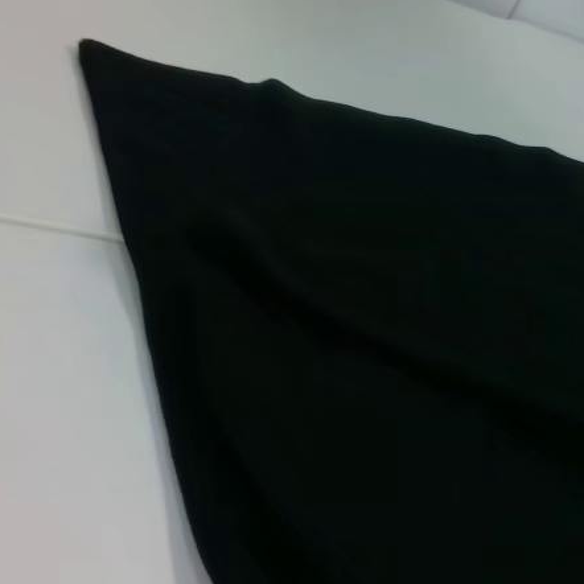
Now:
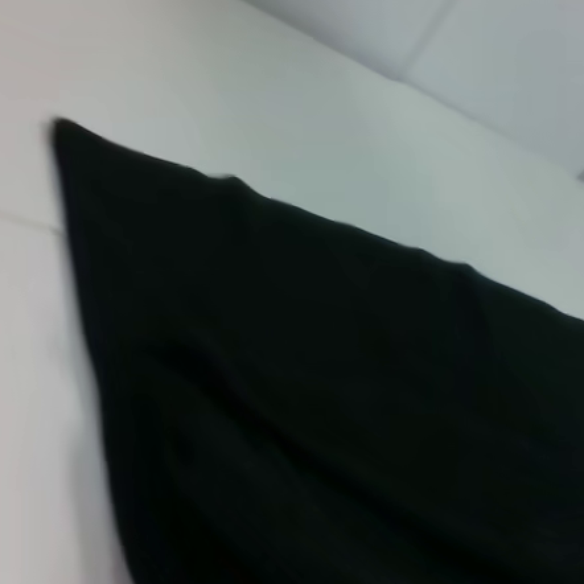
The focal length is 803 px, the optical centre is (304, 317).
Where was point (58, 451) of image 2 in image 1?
[146, 534]
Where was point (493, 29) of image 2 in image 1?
out of view
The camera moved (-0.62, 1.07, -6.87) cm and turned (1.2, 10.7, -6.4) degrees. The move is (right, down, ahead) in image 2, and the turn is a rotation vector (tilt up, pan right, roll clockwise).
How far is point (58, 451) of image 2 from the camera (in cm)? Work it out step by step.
In image 1: (146, 534)
Lens distortion: small
With the camera's turn undone = (146, 534) rotated by (-1.2, -10.7, 6.4) degrees = (-45, 537)
Parallax in x = -45 - 58 = -103 px
Pixels from centre = -45 - 304 = -349 px
Depth = (focal length × move right - pixels from centre × move ahead) / parallax = (803 × (-0.62) - (-349) × (-6.87)) / (-103) = (-497.86 - 2397.63) / (-103) = -2895.49 / (-103) = 28.1 cm
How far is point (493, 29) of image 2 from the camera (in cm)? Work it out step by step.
In image 1: out of view, so can't triangulate
Depth ≈ 105.0 cm
